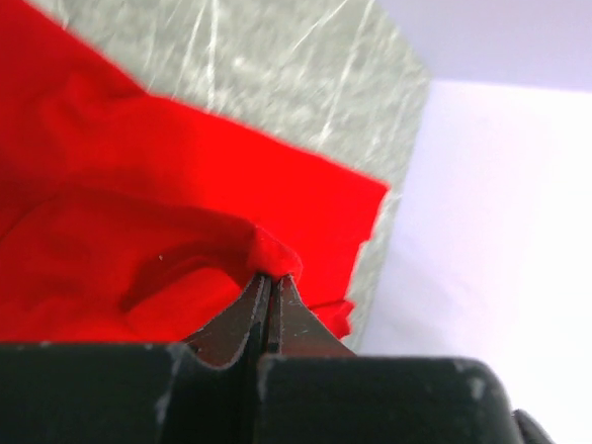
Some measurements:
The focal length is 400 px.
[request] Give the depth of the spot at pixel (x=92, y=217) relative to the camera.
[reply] 20.1 centimetres.
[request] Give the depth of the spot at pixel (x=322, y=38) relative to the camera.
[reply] 36.8 centimetres.
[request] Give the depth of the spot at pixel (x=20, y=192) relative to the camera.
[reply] 17.2 centimetres.
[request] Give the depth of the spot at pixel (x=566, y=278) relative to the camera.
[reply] 64.5 centimetres.
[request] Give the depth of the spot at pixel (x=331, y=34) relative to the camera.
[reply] 38.0 centimetres.
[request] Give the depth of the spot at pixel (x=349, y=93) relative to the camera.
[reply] 44.8 centimetres.
